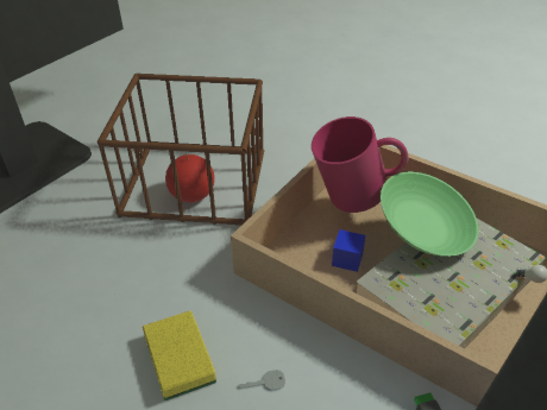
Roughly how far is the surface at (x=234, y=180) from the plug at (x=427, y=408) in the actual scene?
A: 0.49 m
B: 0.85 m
A
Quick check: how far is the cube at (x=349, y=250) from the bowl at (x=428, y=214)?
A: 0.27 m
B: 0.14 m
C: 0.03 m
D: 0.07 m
B
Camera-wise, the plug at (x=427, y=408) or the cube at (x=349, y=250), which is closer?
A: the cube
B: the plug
B
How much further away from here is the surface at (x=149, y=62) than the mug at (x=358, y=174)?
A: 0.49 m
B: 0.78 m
A
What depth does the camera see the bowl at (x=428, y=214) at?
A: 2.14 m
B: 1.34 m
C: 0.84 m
C
